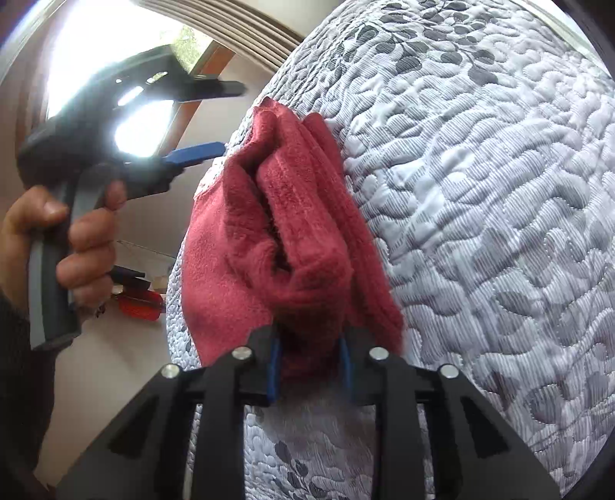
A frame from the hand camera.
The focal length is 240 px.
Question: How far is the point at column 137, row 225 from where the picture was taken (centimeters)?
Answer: About 204.7 centimeters

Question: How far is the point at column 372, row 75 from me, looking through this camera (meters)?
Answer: About 0.176 meters

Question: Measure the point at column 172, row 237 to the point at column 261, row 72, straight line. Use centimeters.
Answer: About 193.7 centimeters

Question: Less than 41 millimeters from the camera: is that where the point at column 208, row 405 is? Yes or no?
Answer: No

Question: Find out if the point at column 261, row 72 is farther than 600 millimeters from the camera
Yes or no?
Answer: Yes

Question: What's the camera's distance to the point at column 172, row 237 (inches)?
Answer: About 92.0 inches

